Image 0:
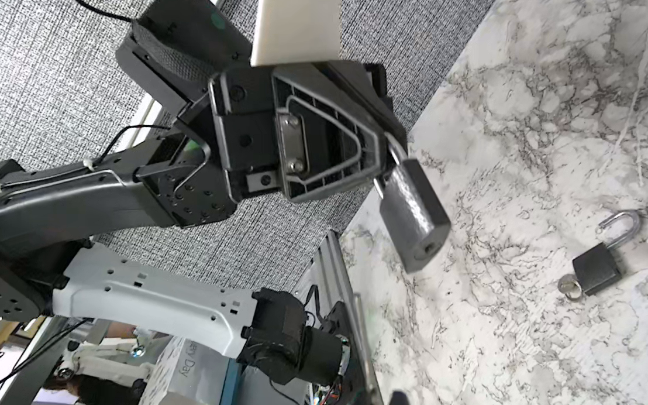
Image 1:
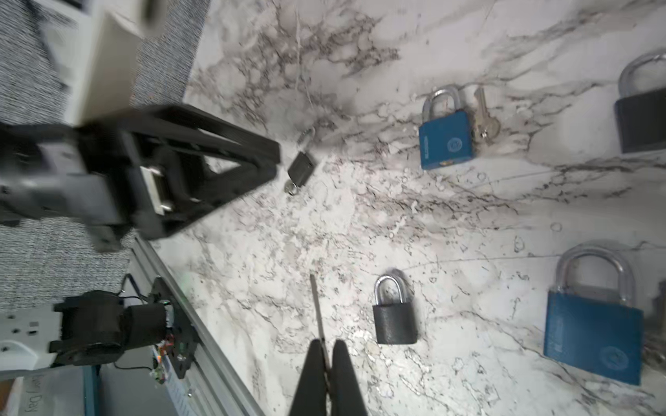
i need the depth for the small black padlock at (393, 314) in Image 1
The depth is 208 millimeters.
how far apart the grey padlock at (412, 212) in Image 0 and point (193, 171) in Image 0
I get 226 millimeters.
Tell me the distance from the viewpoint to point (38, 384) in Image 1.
Its depth is about 626 millimeters.
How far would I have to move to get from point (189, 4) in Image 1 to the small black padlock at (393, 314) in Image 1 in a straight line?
Roughly 788 millimeters.
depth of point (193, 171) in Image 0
Estimated at 318 millimeters.
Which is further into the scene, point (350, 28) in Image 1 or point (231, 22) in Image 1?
Farther: point (231, 22) in Image 1
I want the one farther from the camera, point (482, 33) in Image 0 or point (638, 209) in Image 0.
Point (482, 33) in Image 0 is the more distant one.
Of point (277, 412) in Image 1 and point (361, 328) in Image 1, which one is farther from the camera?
Point (277, 412) in Image 1 is the more distant one.
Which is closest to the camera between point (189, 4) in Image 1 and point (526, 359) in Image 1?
Point (526, 359) in Image 1, by the look of it.
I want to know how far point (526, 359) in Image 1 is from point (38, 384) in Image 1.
I'd say 991 millimeters.
